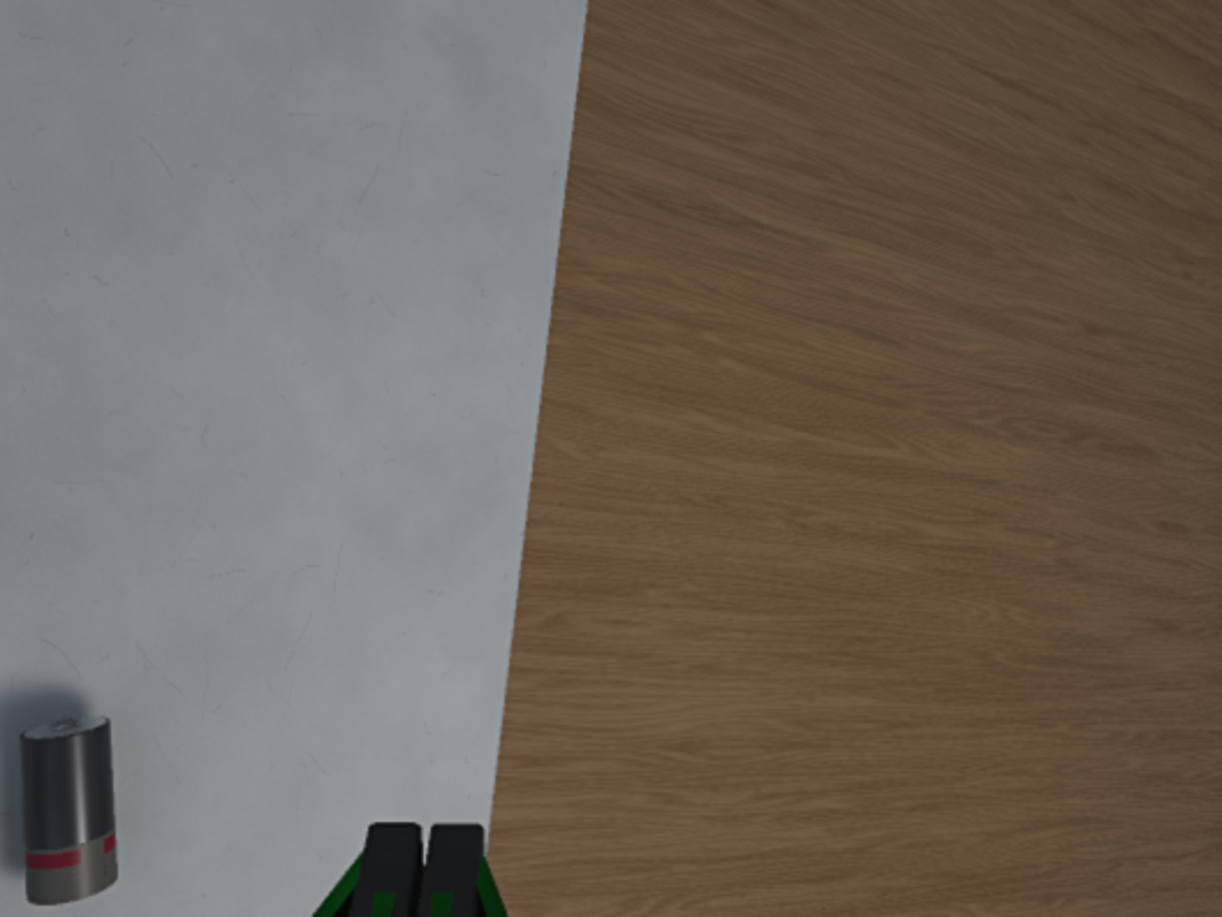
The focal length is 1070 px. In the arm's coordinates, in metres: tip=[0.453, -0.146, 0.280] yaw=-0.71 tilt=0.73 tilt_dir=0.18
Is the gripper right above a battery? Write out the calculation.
Battery: at (68, 809)
Where the gripper would land if it went straight down: (113, 603)
Gap right in the image ≈ -0.012 m
Gap up in the image ≈ -0.059 m
Image right, in the arm's axes = (cos(yaw), sin(yaw)) = (cos(-0.71), sin(-0.71)) = (0.758, -0.652)
Image up, in the arm's axes = (-sin(yaw), cos(yaw)) = (0.652, 0.758)
Move = gap right × image right + gap up × image up = -0.012 × (0.758, -0.652) + (-0.059) × (0.652, 0.758) = (-0.048, -0.037) m
Goal = tip + move = (0.453, -0.146) + (-0.048, -0.037) = (0.405, -0.183) m
Length of the move = √((-0.048)² + (-0.037)²) = 0.061 m
Lined up (within 0.02 m)? 0.061 ≥ 0.02, so no
